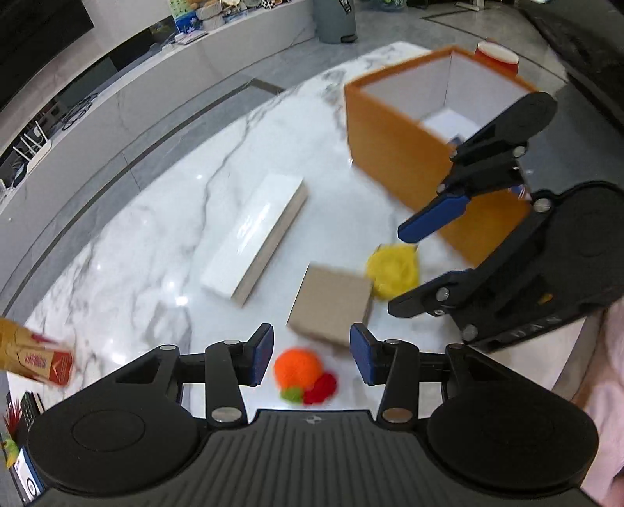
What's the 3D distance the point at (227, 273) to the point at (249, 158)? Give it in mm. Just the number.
182
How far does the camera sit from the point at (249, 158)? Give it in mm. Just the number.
373
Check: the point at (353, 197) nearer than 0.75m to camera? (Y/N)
Y
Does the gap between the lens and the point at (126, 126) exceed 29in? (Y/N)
Y
